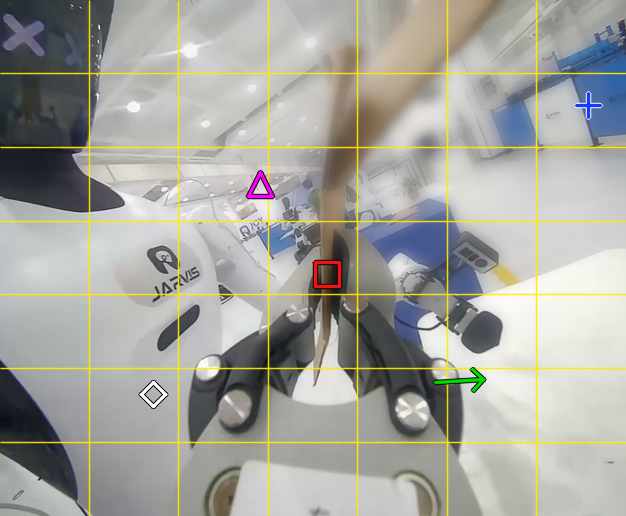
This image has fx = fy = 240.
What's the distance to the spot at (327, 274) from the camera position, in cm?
The depth is 10.9 centimetres.
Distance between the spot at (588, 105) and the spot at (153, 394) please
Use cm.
Just about 514.6 centimetres.
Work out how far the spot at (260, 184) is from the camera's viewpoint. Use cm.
Estimated at 578.4 centimetres.
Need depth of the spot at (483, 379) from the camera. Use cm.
It's roughly 48.0 centimetres from the lens.
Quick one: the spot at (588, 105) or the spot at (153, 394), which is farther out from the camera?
The spot at (588, 105) is farther.
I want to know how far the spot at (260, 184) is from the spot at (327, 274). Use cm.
That's roughly 607.9 centimetres.
